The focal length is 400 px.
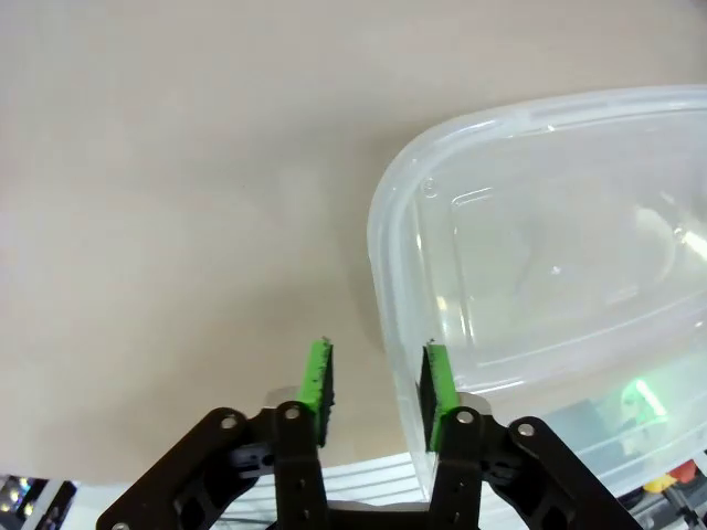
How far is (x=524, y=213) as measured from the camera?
0.696 ft

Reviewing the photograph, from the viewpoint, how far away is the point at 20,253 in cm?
21.2

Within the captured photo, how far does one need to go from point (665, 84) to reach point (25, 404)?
560 mm

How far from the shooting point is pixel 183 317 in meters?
0.231

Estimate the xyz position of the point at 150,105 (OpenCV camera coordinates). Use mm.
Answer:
(-110, -90, 185)

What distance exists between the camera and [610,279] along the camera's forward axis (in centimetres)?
22.8

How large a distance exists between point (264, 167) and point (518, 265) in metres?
0.154

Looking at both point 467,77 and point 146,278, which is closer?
point 467,77

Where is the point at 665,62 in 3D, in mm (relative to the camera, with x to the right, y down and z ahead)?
(202, -135, 176)

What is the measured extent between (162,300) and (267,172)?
103 mm

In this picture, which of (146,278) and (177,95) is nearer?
(177,95)

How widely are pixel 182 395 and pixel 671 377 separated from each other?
0.390 metres

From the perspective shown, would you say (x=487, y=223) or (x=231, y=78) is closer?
(x=231, y=78)

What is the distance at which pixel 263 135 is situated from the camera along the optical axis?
19.4cm

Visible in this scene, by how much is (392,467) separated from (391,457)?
1.2cm

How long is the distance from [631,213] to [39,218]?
15.13 inches

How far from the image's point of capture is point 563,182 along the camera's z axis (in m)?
0.205

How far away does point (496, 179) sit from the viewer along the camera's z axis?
0.205m

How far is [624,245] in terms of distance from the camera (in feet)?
0.720

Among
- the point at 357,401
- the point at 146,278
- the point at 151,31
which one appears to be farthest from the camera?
the point at 357,401

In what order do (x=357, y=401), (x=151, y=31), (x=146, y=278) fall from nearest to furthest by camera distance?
1. (x=151, y=31)
2. (x=146, y=278)
3. (x=357, y=401)

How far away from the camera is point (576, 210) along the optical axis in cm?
21.1

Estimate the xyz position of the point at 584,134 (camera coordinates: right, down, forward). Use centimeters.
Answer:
(13.3, -7.9, 19.5)
